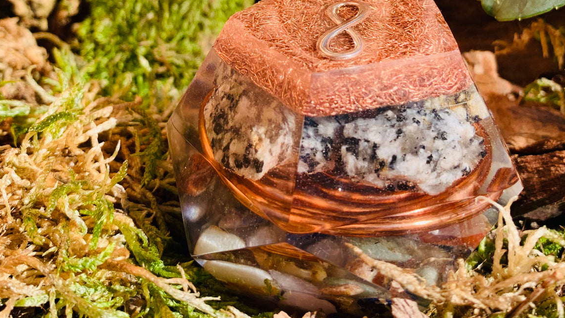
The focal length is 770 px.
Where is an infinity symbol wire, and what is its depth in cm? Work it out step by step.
Pixel: (343, 28)
Opposite edges: (330, 57), (357, 0)
Apparent size = √((357 - 330)² + (57 - 0)²) = 63 px
Real size ≈ 1.2 cm
Distance from the camera = focal length · real size / apparent size = 770 · 1.2 / 63 = 14.7 cm
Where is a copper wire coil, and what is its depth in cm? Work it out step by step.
Pixel: (354, 200)
Opposite edges: (224, 182), (488, 206)
Apparent size = √((488 - 224)² + (206 - 182)²) = 265 px
Real size ≈ 4.7 cm
Distance from the camera = focal length · real size / apparent size = 770 · 4.7 / 265 = 13.7 cm
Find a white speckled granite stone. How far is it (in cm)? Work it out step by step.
Pixel: (247, 128)
Opposite edges: (217, 81), (274, 165)
Apparent size = √((274 - 217)² + (165 - 81)²) = 102 px
Real size ≈ 1.9 cm
Distance from the camera = focal length · real size / apparent size = 770 · 1.9 / 102 = 14.3 cm
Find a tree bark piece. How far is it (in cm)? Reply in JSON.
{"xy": [554, 184], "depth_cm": 16.7}
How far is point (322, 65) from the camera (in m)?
0.136
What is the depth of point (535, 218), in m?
0.170
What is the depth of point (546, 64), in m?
0.198
